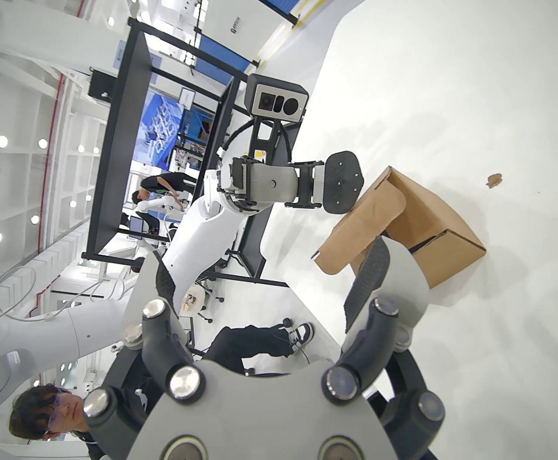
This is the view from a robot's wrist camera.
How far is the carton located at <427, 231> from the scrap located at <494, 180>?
104 mm or so.

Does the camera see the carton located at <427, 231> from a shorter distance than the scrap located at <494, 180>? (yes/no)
yes

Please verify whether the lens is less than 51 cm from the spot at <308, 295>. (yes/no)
yes

